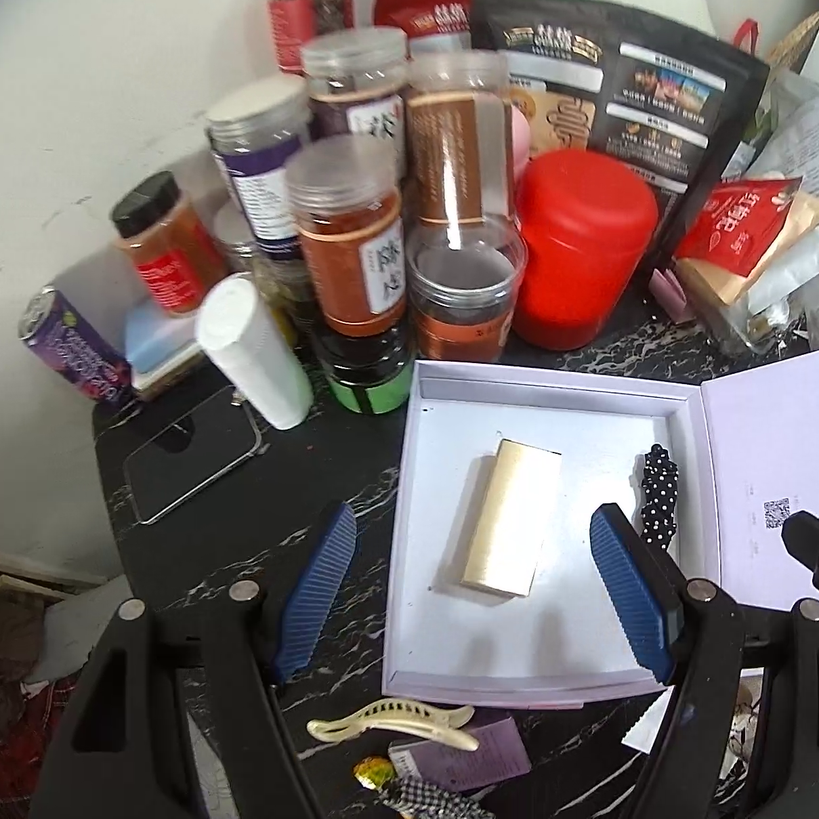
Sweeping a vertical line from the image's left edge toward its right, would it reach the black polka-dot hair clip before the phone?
No
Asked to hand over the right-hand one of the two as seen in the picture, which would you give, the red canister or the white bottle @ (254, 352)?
The red canister
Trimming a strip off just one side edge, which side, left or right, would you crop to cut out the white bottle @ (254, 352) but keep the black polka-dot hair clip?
Left
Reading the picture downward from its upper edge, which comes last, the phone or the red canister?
The phone
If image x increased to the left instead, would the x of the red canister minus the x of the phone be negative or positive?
Negative
